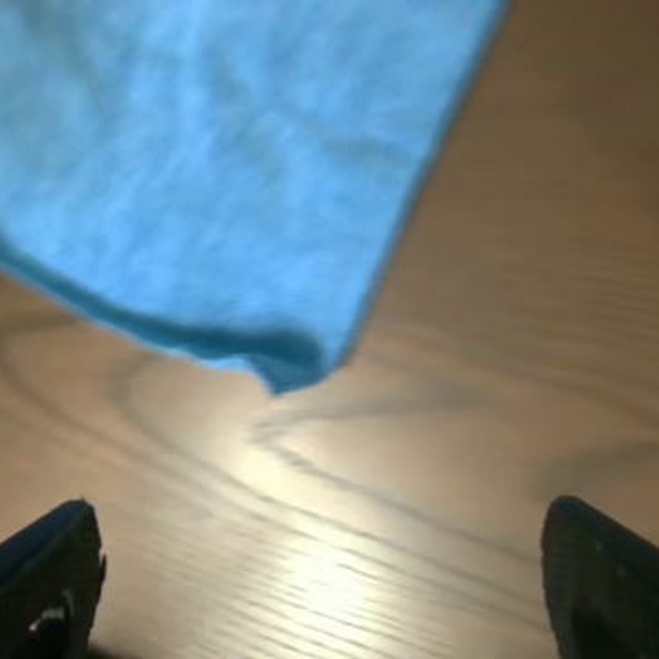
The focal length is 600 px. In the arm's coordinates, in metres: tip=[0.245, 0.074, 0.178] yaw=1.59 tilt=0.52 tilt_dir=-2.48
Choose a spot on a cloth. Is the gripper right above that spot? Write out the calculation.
Cloth: at (169, 149)
Going straight down, the gripper lands at: (448, 393)
Error right in the image ~ -0.146 m
Error up in the image ~ 0.124 m
Image right, in the arm's axes = (cos(yaw), sin(yaw)) = (cos(1.59), sin(1.59)) = (-0.019, 1.000)
Image up, in the arm's axes = (-sin(yaw), cos(yaw)) = (-1.000, -0.019)
Move = error right * image right + error up * image up = -0.146 * (-0.019, 1.000) + 0.124 * (-1.000, -0.019) = (-0.121, -0.148) m
Target = tip + move = (0.245, 0.074) + (-0.121, -0.148) = (0.124, -0.074) m
Distance to move = sqrt((-0.121)**2 + (-0.148)**2) = 0.191 m
Lined up (within 0.02 m)? 0.191 >= 0.02, so no
